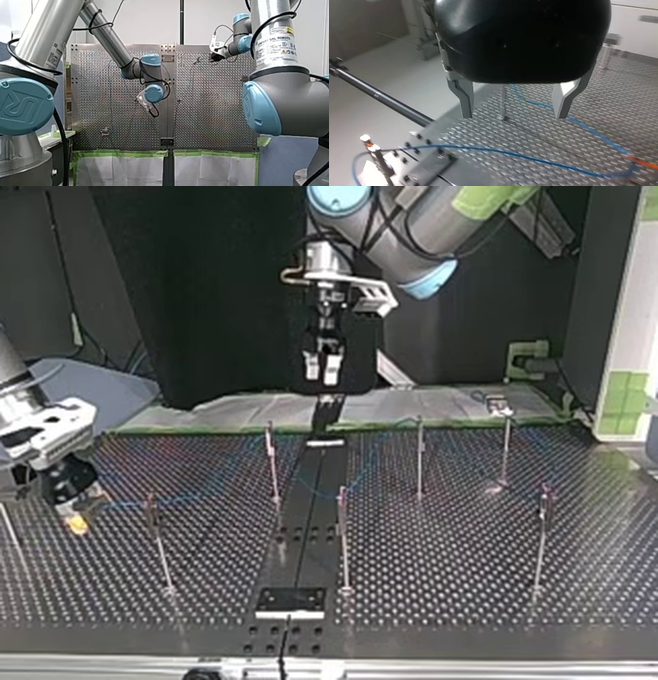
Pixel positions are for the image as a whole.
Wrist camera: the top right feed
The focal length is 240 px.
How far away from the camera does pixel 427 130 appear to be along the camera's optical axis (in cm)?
54.2

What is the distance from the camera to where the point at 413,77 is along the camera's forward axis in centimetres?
207.1

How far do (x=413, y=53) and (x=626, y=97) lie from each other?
7.401ft

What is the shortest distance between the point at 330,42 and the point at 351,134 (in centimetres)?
123.8

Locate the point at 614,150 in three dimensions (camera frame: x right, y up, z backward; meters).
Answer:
(0.239, -0.106, -0.478)

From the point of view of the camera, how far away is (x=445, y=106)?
5.662 feet

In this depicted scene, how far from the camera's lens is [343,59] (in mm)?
2434

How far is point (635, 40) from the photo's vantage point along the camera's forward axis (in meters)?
1.140

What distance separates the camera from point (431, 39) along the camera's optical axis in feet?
7.430

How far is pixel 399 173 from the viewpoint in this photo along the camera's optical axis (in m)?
0.450

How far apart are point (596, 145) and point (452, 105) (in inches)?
53.35

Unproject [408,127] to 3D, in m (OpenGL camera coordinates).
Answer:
(-0.585, -0.197, -1.593)

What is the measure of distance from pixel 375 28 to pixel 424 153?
8.374 feet

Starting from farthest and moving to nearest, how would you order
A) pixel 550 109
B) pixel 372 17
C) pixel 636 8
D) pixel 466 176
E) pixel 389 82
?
pixel 372 17 > pixel 389 82 > pixel 636 8 > pixel 550 109 > pixel 466 176

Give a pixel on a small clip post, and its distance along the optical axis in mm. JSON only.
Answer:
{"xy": [377, 155], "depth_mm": 282}

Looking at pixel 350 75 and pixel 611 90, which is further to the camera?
pixel 350 75

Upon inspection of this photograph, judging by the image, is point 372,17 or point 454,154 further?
point 372,17

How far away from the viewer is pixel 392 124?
161.9 centimetres
